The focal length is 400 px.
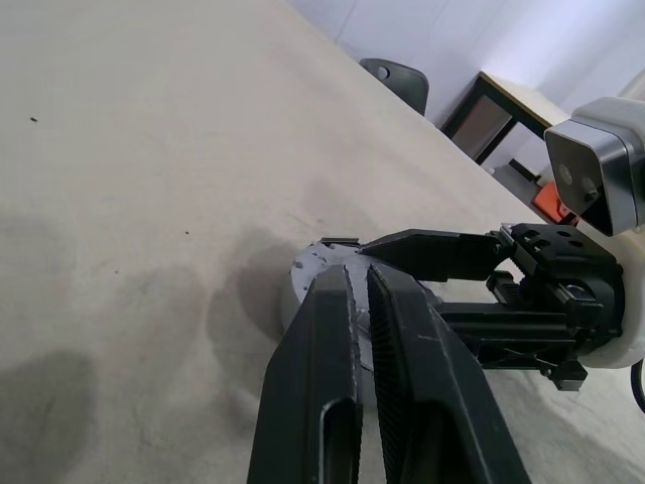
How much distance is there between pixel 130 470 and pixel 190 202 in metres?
0.154

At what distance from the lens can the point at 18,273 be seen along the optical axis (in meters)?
0.164

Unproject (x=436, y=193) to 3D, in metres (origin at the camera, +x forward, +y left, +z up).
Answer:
(0.444, -0.132, 0.059)

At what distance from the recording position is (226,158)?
29.5cm

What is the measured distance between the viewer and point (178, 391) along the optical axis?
0.160 m

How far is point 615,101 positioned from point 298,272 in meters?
0.146

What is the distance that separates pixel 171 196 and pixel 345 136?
9.71 inches

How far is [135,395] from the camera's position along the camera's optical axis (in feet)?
0.496

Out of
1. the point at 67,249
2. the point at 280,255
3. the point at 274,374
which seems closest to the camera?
the point at 274,374

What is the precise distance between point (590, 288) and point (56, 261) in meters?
0.230

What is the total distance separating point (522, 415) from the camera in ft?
0.821

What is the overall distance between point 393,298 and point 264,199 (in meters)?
0.217

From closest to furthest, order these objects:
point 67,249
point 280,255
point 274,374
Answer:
1. point 274,374
2. point 67,249
3. point 280,255

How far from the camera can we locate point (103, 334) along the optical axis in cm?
16.3

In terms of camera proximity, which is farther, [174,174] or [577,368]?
[174,174]

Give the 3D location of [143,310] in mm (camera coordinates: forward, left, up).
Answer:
(179, 82, -30)

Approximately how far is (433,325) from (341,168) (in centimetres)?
31.5

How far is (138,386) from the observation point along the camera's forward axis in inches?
6.07

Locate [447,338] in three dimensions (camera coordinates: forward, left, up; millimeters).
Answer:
(68, -22, -17)

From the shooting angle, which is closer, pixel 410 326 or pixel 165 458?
pixel 410 326

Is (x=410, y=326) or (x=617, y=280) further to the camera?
(x=617, y=280)

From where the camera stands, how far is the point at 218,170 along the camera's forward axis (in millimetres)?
280

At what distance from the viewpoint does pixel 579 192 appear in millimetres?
155
